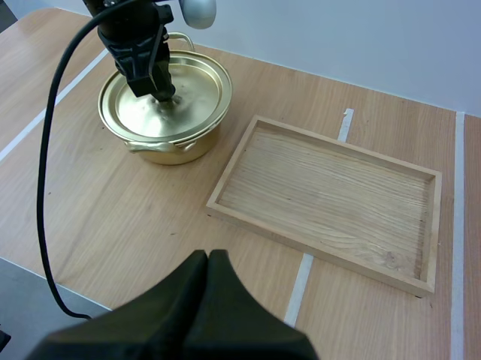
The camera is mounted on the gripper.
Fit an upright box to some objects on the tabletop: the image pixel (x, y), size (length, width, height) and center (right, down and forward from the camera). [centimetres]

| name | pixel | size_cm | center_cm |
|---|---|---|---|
| wooden tray | [373, 215] | [25.9, 16.5, 2.5] | [11.0, 2.0, 36.9] |

